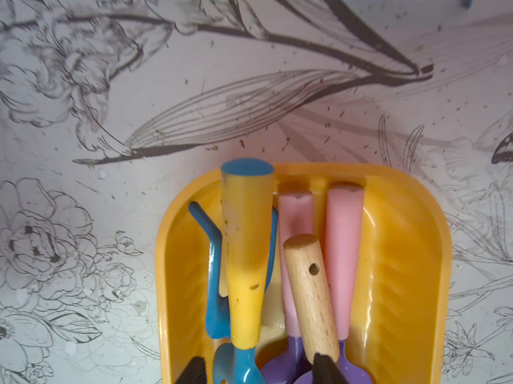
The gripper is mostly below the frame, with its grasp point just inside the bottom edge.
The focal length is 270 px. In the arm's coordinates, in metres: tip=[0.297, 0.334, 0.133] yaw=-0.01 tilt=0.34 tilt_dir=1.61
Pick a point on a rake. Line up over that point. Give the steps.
Rake: at (246, 260)
Spot straight below the gripper: (263, 309)
Gap right in the image ≈ -0.008 m
Gap up in the image ≈ 0.028 m
Image right, in the arm's axes = (cos(yaw), sin(yaw)) = (cos(-0.01), sin(-0.01)) = (1.000, -0.010)
Image up, in the arm's axes = (-sin(yaw), cos(yaw)) = (0.010, 1.000)
Move = gap right × image right + gap up × image up = -0.008 × (1.000, -0.010) + 0.028 × (0.010, 1.000) = (-0.008, 0.028) m
Goal = tip + move = (0.297, 0.334) + (-0.008, 0.028) = (0.289, 0.362) m
Length of the move = √((-0.008)² + 0.028²) = 0.029 m
Lined up before the move (within 0.02 m)? 0.029 ≥ 0.02, so no
